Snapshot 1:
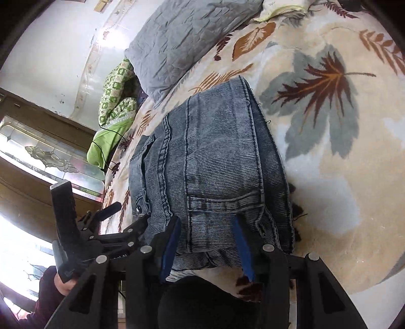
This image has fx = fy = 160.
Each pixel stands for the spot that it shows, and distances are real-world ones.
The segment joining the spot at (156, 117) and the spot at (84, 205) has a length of 94.5 cm.
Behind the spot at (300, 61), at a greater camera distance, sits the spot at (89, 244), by 2.5 cm.
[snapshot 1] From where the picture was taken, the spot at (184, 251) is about 13.3 cm away.
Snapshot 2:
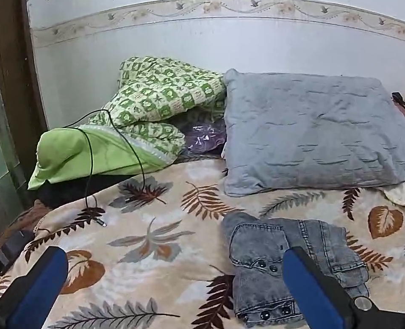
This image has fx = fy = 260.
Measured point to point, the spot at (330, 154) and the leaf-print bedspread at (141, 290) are 56.2 cm apart.
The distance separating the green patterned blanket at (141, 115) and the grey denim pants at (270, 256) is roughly 50.7 cm.
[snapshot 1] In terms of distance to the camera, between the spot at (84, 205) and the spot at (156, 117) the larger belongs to the spot at (84, 205).
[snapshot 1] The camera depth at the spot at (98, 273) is 5.4 cm.
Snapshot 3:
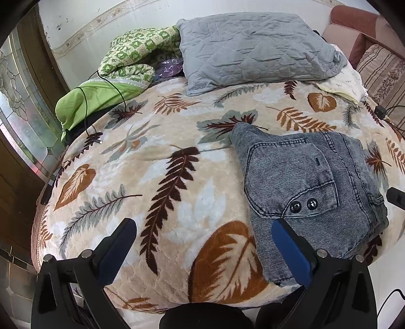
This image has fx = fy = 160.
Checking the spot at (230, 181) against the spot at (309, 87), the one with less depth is the spot at (230, 181).
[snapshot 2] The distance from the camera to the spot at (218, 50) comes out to 99.0 cm.
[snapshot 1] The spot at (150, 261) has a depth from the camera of 7.2 cm.
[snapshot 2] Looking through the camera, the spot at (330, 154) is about 63.8 cm away.
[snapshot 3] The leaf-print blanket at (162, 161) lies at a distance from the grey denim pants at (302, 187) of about 24.3 cm.
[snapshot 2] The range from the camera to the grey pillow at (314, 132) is 67.1 cm.
